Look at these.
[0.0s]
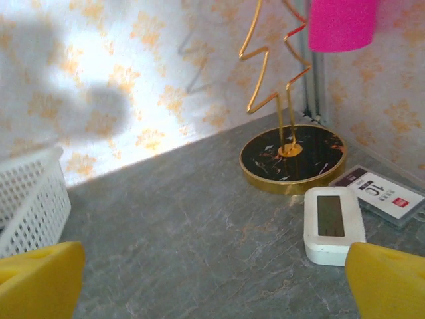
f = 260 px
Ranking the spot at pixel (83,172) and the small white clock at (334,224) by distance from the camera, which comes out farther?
Farther: the spot at pixel (83,172)
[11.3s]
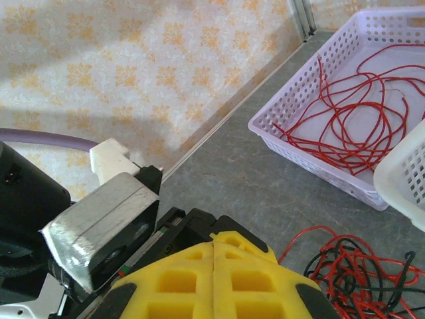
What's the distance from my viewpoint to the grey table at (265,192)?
It's 47.4 centimetres away.
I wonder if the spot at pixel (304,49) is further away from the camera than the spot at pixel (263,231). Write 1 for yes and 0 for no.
1
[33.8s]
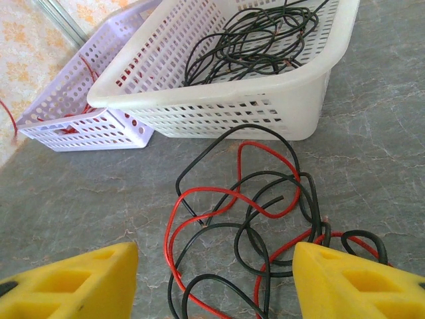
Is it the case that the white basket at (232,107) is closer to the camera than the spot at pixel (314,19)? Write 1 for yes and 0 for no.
1
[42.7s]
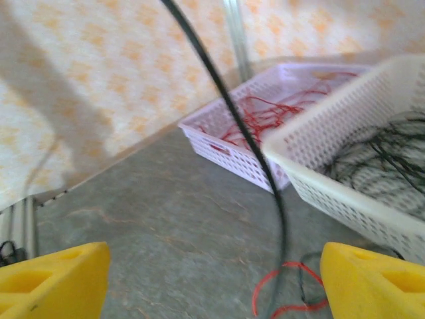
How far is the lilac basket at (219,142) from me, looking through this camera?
Looks like 43.2 centimetres.
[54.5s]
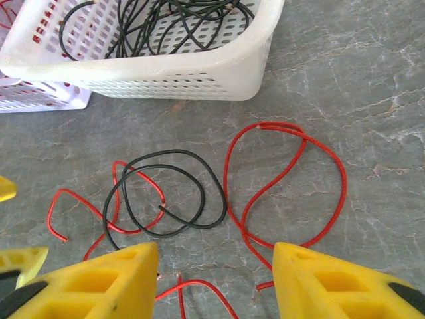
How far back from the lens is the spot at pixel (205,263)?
It's about 21.2 centimetres away.
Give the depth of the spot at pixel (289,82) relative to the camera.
Maybe 23.7 centimetres.
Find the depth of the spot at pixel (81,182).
I'd estimate 29.5 centimetres.
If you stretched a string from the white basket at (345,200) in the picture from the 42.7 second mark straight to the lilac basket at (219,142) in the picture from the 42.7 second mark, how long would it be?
approx 23.2 centimetres
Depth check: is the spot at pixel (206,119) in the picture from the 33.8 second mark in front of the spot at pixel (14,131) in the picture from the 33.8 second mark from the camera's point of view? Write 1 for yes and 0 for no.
1
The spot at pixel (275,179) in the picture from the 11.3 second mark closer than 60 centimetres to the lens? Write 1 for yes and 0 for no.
1
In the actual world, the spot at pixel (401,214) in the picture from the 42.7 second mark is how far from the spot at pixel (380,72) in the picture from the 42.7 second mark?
It's about 32.1 centimetres.
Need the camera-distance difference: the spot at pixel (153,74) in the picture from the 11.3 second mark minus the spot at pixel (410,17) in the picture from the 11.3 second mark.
15.5 centimetres behind.
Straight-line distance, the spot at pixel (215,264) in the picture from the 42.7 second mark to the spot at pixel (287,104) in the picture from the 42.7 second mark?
Straight line: 44.0 centimetres.
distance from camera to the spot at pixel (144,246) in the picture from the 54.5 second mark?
Roughly 8.5 centimetres from the viewpoint.
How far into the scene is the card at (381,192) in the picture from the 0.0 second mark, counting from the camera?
About 29.3 centimetres.
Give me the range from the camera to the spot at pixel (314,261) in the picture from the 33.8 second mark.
Its depth is about 7.6 centimetres.
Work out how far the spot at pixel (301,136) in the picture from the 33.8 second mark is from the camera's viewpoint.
It's 23.9 centimetres away.
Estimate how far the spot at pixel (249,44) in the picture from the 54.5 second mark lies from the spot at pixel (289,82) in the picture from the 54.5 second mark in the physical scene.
About 11.5 centimetres apart.
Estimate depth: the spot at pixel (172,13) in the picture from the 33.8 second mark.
Close to 37.3 centimetres.
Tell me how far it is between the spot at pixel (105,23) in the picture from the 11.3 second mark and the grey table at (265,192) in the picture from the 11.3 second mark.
Around 45.6 centimetres.
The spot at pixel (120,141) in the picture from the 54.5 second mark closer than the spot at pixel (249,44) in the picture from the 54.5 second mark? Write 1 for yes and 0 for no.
0
